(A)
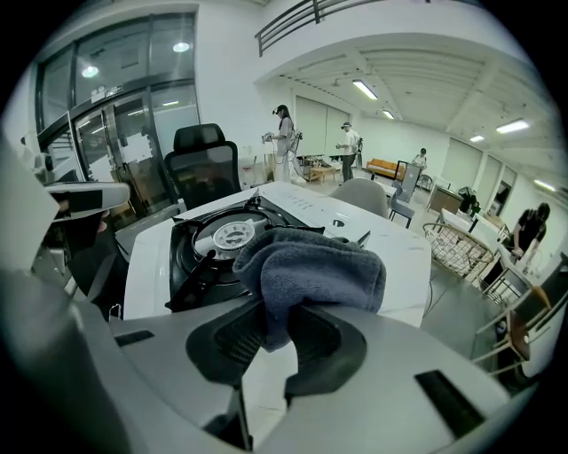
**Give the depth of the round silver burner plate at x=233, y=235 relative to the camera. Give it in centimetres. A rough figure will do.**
22

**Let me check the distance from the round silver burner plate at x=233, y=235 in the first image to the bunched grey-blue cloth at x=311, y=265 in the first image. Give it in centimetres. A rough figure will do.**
16

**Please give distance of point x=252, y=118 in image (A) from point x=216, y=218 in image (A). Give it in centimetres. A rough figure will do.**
329

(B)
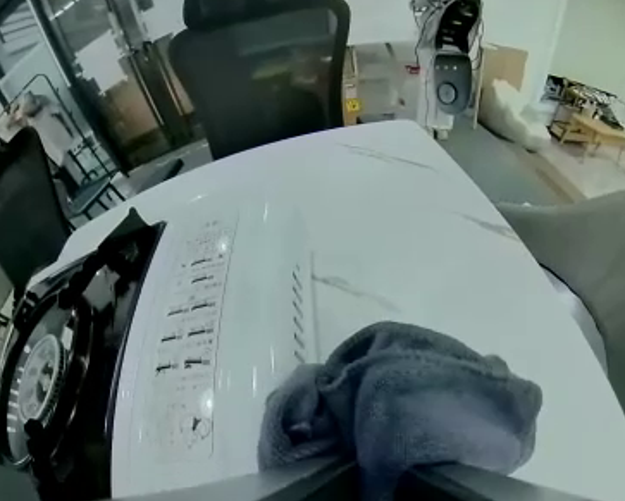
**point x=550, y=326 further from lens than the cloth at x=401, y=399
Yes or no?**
Yes

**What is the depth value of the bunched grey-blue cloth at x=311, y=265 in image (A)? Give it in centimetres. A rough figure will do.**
9

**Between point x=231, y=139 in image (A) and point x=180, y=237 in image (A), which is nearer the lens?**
point x=180, y=237 in image (A)

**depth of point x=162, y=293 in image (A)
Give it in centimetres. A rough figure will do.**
20

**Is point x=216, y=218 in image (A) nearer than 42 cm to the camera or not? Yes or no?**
Yes

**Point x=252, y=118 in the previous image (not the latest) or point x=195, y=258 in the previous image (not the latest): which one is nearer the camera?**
point x=195, y=258 in the previous image (not the latest)

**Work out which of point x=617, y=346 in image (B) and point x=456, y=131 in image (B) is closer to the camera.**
point x=617, y=346 in image (B)

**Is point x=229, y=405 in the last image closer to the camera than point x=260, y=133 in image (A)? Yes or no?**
Yes

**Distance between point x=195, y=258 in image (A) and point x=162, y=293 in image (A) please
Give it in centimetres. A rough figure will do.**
15

